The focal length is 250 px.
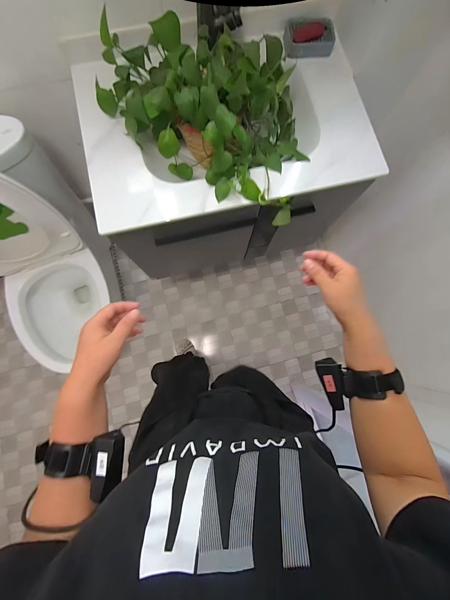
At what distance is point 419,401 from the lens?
2.745 ft

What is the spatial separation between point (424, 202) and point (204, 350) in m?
1.089

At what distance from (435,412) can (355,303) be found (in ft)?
2.384

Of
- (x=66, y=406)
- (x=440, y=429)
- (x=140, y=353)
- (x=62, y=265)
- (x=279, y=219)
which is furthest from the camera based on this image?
(x=140, y=353)

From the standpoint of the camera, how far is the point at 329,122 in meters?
0.626

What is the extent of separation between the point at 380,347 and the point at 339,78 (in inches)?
27.51

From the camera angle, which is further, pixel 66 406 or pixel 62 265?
pixel 62 265

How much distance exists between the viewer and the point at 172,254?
1.306 metres

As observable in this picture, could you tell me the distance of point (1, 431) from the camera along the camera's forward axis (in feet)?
4.169

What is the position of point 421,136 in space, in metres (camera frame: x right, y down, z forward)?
(0.570, -0.475, 0.735)

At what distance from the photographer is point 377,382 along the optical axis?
33.2 centimetres

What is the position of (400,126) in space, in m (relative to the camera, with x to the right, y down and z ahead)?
(0.542, -0.538, 0.783)

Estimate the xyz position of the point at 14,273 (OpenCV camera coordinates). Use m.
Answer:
(-0.799, -0.100, 0.962)

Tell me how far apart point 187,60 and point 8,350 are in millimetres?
1459

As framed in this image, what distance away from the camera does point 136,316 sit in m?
0.366

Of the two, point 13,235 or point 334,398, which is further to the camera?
point 13,235

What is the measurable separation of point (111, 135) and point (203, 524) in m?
0.751

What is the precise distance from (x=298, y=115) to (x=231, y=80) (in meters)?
0.273

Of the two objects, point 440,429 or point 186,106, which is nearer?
point 186,106

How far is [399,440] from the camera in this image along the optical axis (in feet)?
1.024

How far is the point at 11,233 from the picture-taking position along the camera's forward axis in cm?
84.5

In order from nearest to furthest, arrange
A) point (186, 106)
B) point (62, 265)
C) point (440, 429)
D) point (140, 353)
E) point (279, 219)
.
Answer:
point (186, 106) < point (279, 219) < point (440, 429) < point (62, 265) < point (140, 353)

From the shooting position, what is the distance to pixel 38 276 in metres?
1.034
